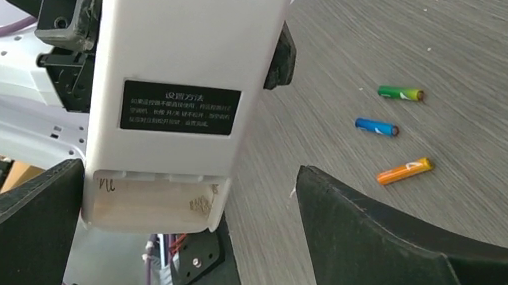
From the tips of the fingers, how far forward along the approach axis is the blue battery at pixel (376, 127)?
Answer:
0.147 m
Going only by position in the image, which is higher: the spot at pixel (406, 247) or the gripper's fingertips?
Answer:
the gripper's fingertips
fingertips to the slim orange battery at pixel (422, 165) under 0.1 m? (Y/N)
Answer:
N
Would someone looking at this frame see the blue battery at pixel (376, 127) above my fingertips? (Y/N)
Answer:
Y
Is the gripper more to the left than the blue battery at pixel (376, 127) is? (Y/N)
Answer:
Y
